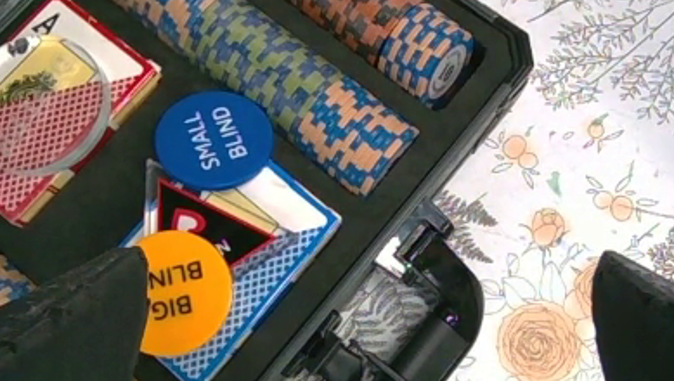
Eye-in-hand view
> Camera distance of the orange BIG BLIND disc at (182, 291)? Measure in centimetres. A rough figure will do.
29cm
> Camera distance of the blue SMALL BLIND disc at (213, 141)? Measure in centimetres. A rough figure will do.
31cm
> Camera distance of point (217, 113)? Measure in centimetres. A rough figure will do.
32cm
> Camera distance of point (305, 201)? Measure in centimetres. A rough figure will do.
31cm
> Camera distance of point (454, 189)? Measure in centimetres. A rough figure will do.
37cm
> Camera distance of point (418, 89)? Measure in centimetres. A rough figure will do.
33cm
